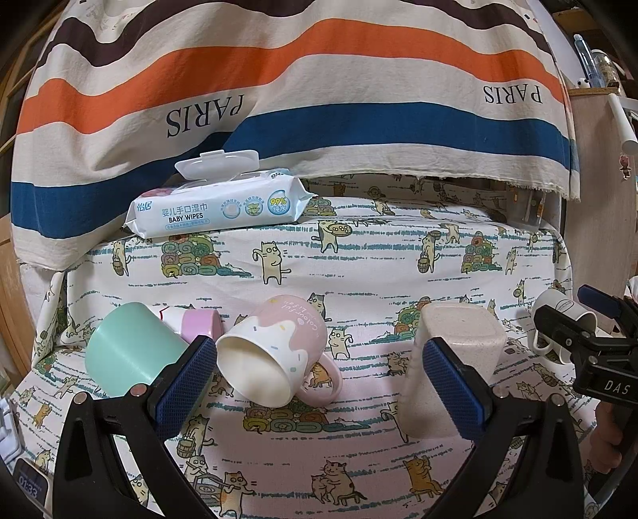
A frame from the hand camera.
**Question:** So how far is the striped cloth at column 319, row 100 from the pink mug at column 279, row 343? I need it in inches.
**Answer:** 11.7

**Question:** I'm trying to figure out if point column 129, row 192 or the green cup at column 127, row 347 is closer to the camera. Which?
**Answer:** green cup at column 127, row 347

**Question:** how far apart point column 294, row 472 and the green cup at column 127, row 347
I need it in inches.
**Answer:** 6.1

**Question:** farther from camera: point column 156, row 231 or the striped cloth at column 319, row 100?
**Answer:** striped cloth at column 319, row 100

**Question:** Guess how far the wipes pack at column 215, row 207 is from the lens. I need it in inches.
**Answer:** 9.2

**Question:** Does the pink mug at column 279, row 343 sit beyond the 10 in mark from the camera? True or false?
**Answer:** False

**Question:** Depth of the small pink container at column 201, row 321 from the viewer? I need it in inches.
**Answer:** 9.3

